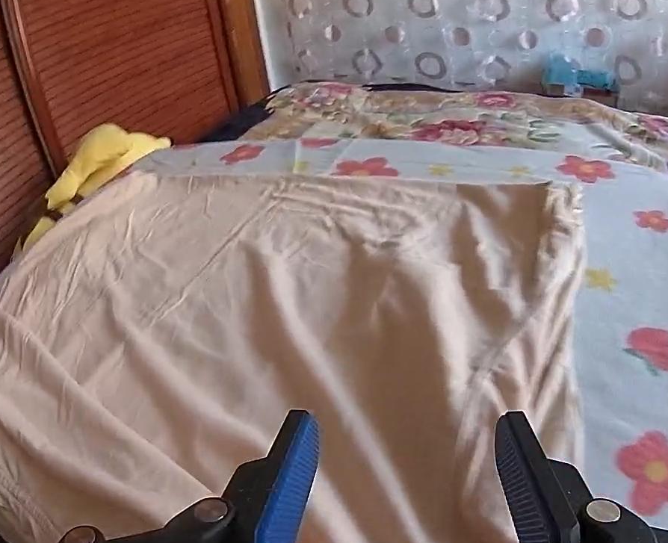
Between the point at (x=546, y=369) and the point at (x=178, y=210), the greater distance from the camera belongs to the point at (x=178, y=210).
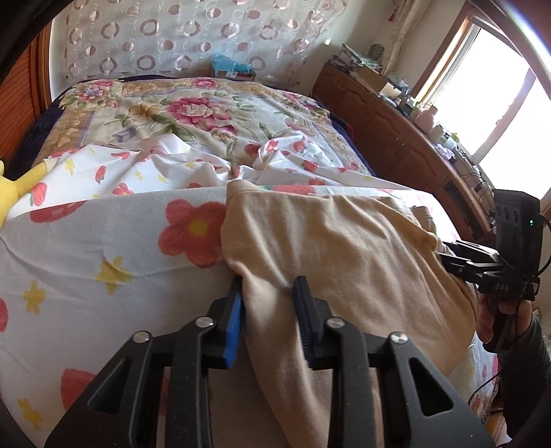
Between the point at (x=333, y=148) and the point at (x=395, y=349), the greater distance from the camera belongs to the point at (x=333, y=148).
